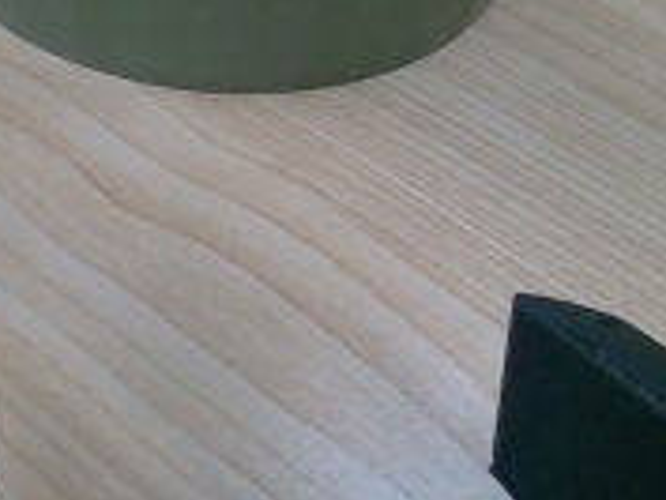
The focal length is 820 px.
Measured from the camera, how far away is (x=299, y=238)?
17.0cm

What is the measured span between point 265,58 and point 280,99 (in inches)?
0.46

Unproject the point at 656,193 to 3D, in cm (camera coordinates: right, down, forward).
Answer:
(6.9, -1.2, 19.7)

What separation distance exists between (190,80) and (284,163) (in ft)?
0.099

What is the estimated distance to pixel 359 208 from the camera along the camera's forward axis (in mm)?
178

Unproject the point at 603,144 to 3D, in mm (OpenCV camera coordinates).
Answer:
(60, -24, 204)

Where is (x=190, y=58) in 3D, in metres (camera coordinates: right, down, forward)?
(-0.032, -0.043, 0.183)

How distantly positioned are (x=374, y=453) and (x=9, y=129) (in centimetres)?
10.3

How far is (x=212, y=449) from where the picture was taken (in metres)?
0.138

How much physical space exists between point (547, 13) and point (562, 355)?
16.0cm

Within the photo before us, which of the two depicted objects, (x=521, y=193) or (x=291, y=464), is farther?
(x=521, y=193)

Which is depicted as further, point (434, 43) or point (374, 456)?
point (434, 43)

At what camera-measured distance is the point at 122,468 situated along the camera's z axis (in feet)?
0.435

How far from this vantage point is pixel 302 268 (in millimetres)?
165

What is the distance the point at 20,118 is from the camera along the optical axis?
175 mm

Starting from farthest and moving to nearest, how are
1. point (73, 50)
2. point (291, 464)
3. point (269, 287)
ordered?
point (73, 50) > point (269, 287) > point (291, 464)

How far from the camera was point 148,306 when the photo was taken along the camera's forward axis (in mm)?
153

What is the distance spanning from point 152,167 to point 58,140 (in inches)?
0.87

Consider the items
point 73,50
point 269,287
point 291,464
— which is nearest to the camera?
point 291,464

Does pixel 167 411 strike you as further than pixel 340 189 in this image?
No

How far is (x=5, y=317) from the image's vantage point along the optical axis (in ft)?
0.475

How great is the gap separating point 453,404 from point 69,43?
4.55 inches

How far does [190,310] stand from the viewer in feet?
0.506
